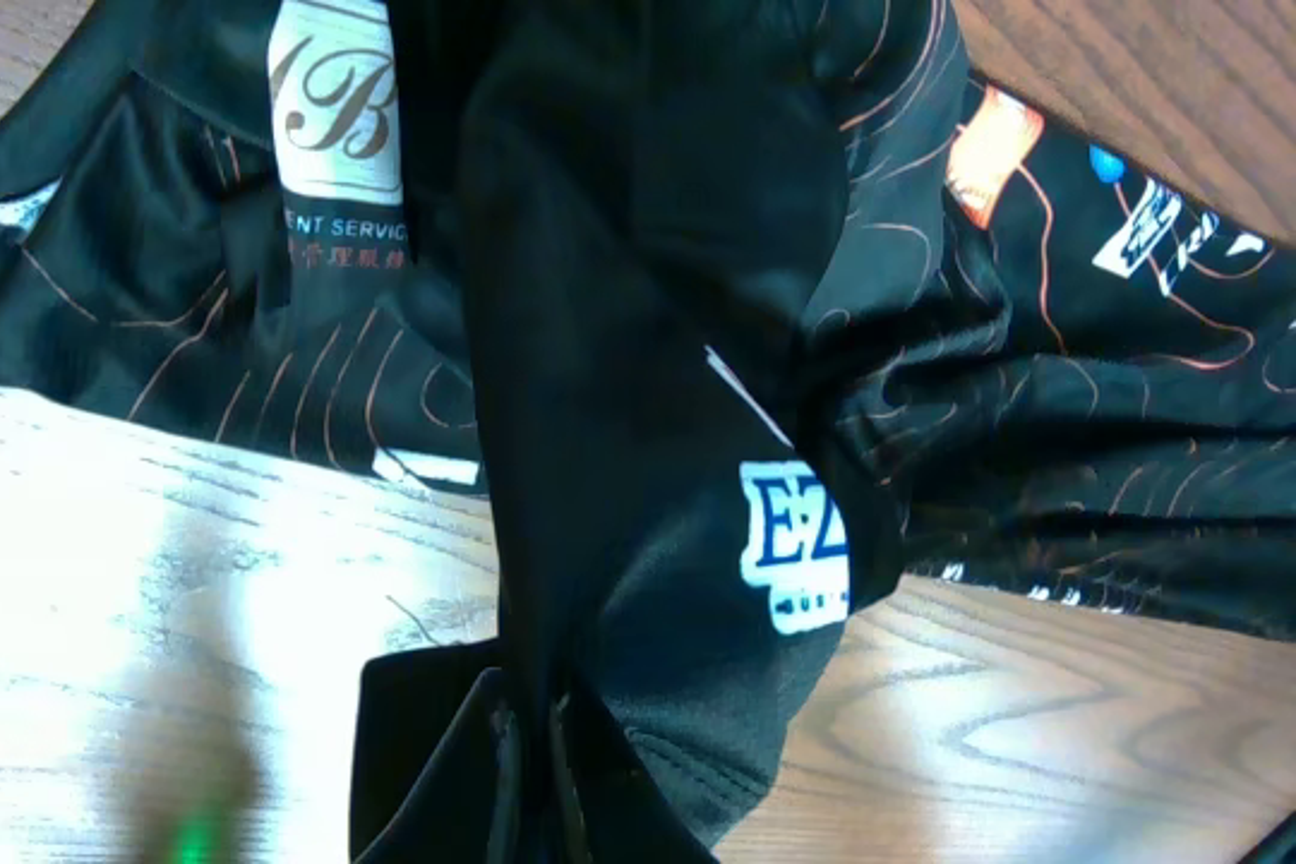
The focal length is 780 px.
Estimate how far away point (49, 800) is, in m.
0.27
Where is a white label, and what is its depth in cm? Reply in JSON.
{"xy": [332, 44], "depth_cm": 15.3}
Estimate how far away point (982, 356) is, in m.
0.27
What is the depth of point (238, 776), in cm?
28.5
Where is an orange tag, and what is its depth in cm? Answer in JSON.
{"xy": [999, 135], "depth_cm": 23.9}
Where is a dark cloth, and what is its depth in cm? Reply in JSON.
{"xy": [850, 344], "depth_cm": 24.7}
